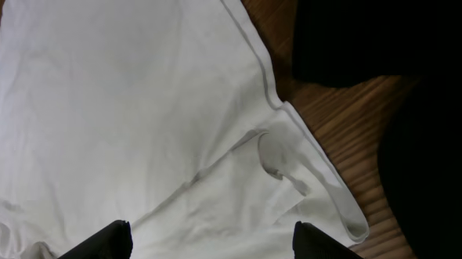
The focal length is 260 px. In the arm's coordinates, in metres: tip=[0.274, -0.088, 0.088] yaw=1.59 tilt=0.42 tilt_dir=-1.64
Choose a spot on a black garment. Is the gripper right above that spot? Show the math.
Black garment: pixel (420, 149)
Going straight down, the gripper lands at: (271, 140)
Gap right in the image ≈ 0.082 m
Gap up in the image ≈ 0.012 m, after correcting for the viewing angle (in raw pixels, the point is below the landing spot)
Image right, in the arm's axes = (cos(yaw), sin(yaw)) = (cos(1.59), sin(1.59)) = (-0.019, 1.000)
Image up, in the arm's axes = (-sin(yaw), cos(yaw)) = (-1.000, -0.019)
Move = gap right · image right + gap up · image up = 0.082 · (-0.019, 1.000) + 0.012 · (-1.000, -0.019) = (-0.014, 0.082) m
New position = tip + move = (0.274, -0.088) + (-0.014, 0.082) = (0.260, -0.006) m
Distance to move = √((-0.014)² + 0.082²) = 0.083 m
Lined up (within 0.02 m)? 0.083 ≥ 0.02, so no
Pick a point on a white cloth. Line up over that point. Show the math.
White cloth: pixel (126, 91)
Going straight down, the gripper lands at: (271, 140)
Gap right in the image ≈ -0.128 m
Gap up in the image ≈ 0.023 m
Image right, in the arm's axes = (cos(yaw), sin(yaw)) = (cos(1.59), sin(1.59)) = (-0.019, 1.000)
Image up, in the arm's axes = (-sin(yaw), cos(yaw)) = (-1.000, -0.019)
Move = gap right · image right + gap up · image up = -0.128 · (-0.019, 1.000) + 0.023 · (-1.000, -0.019) = (-0.021, -0.128) m
New position = tip + move = (0.274, -0.088) + (-0.021, -0.128) = (0.253, -0.216) m
Distance to move = √((-0.021)² + (-0.128)²) = 0.130 m
Lined up to begin with (within 0.02 m)? 0.130 ≥ 0.02, so no
